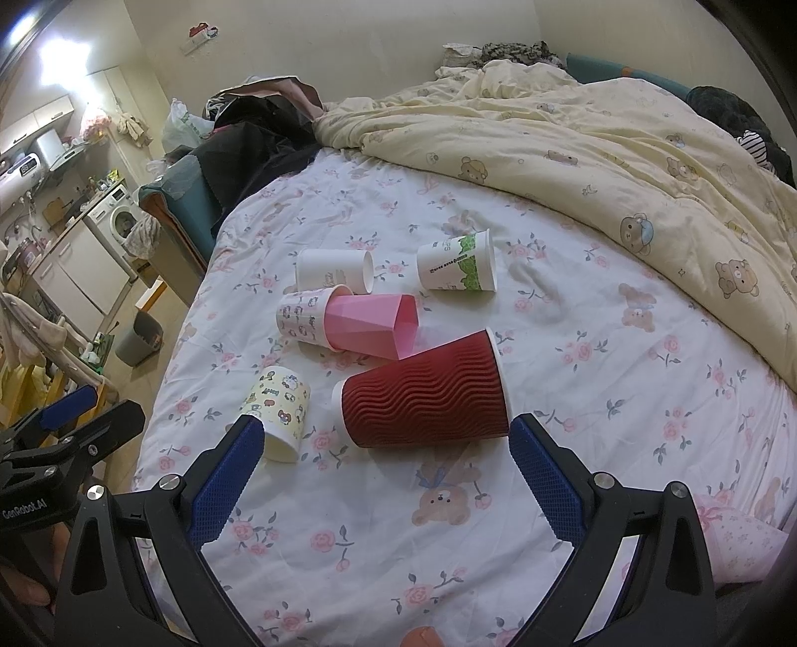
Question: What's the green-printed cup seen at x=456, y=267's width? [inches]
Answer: 2.3 inches

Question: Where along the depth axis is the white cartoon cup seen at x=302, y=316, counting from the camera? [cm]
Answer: 31.2 centimetres

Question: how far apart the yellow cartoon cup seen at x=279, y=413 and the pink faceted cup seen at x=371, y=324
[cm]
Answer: 11.4 centimetres

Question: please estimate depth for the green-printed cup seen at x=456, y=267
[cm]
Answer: 31.3 centimetres

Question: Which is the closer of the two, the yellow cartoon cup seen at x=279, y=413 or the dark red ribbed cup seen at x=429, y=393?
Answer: the dark red ribbed cup

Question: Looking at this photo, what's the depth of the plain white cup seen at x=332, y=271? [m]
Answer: 0.349 metres

